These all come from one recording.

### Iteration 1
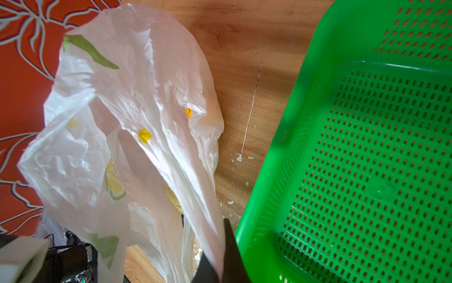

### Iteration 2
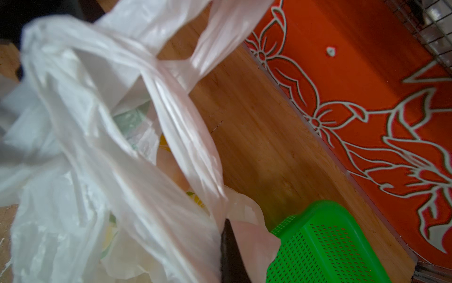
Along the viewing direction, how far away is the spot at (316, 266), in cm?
33.2 centimeters.

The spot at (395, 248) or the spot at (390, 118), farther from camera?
The spot at (395, 248).

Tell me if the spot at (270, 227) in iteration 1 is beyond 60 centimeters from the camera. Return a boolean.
False

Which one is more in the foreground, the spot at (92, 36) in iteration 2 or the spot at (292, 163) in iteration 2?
The spot at (92, 36) in iteration 2.

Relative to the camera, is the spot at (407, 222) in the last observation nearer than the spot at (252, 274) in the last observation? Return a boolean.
False

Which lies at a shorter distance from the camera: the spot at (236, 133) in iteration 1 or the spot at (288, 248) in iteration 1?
The spot at (288, 248) in iteration 1.

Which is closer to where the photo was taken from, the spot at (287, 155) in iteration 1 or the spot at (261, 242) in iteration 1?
The spot at (287, 155) in iteration 1.

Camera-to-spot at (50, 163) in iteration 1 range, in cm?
16.4 centimeters.

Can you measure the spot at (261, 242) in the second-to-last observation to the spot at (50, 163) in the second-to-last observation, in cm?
25.9 centimeters.

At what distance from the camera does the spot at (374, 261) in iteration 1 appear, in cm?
18.1 centimeters.

